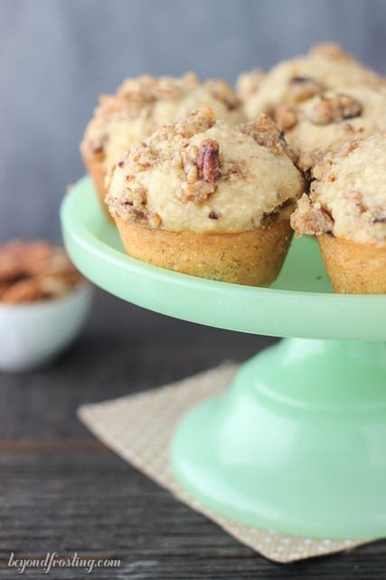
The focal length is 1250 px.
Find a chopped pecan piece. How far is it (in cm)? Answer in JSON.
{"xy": [334, 109], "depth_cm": 48.8}
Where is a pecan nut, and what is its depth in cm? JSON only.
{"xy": [209, 160], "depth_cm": 43.6}
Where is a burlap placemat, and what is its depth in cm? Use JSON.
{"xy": [152, 445], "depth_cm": 54.3}
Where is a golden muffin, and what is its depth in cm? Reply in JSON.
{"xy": [147, 115], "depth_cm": 50.9}
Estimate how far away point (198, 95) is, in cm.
52.0
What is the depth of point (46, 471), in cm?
53.1
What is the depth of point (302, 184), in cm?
45.5
